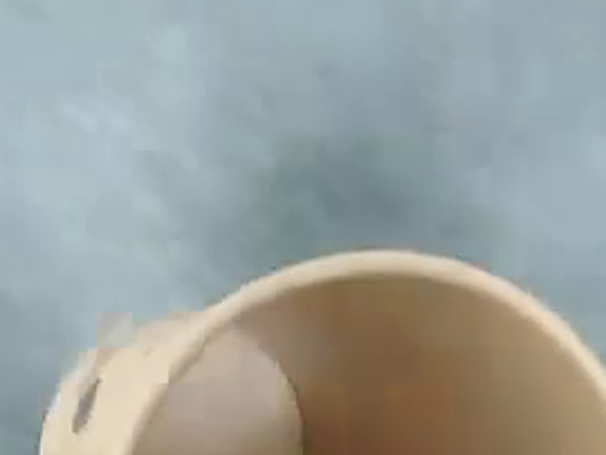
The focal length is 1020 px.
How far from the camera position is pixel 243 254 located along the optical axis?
32.5cm

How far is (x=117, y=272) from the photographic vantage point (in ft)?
1.08

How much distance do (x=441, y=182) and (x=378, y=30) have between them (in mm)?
54

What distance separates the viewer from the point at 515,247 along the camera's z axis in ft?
1.03

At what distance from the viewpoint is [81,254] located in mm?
333

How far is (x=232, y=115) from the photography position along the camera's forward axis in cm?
33.7

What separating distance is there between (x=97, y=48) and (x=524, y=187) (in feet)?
0.48

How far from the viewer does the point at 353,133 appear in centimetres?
33.0

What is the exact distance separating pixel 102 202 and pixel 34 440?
81mm

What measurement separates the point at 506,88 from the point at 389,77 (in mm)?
35

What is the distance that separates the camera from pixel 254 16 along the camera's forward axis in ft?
1.13

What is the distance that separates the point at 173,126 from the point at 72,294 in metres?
0.07

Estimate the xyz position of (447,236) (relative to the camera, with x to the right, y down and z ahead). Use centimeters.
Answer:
(4.3, 0.3, 31.8)

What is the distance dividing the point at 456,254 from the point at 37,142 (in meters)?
0.14

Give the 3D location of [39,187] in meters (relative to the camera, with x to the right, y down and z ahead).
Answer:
(-0.089, -0.014, 0.341)

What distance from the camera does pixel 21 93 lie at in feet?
1.15

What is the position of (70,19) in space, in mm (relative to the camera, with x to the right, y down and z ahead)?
(-80, -72, 354)

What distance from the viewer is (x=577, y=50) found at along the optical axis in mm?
327
